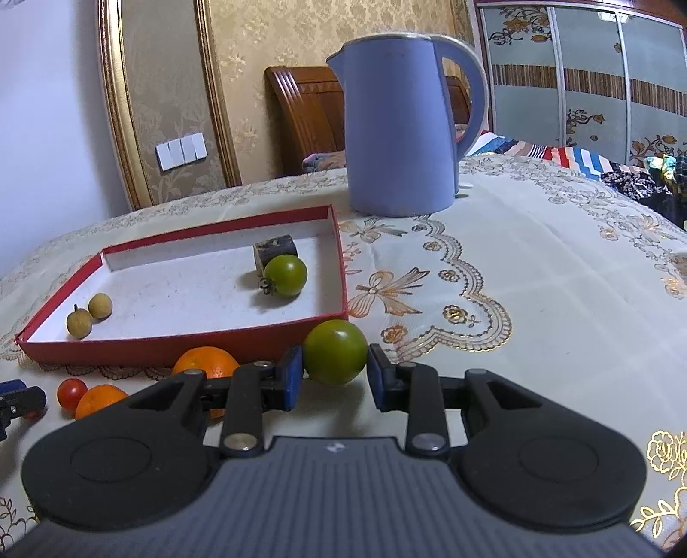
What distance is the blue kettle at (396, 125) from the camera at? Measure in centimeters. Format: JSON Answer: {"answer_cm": 34.2}
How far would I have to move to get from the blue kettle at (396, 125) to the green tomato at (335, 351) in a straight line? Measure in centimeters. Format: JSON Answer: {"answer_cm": 30.3}
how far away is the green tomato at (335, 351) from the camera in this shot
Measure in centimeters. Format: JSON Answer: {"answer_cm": 12.9}
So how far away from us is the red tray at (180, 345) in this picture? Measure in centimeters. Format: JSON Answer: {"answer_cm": 18.2}
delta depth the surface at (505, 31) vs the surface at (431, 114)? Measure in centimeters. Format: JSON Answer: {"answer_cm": 194.1}
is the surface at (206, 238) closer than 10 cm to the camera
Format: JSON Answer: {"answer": false}
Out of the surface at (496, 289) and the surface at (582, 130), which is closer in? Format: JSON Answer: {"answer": "surface at (496, 289)"}
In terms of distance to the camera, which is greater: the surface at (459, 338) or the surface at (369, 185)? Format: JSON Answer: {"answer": "surface at (369, 185)"}
